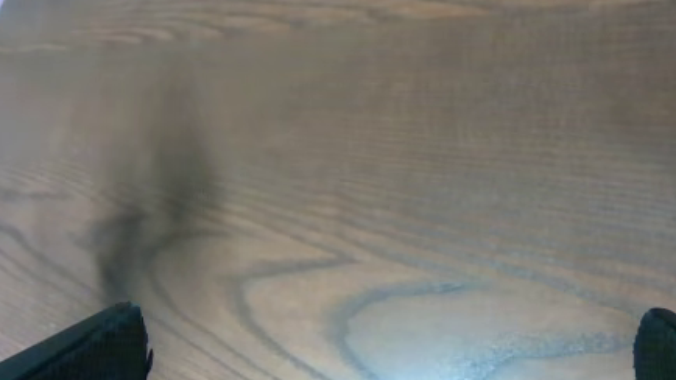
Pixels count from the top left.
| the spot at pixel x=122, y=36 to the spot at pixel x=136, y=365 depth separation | 0.498 m |
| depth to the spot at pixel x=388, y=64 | 0.362 m |
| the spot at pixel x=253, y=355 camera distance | 0.358 m |
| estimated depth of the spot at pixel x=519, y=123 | 0.293 m |
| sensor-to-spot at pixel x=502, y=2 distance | 0.322 m |
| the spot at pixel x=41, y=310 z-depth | 0.518 m |
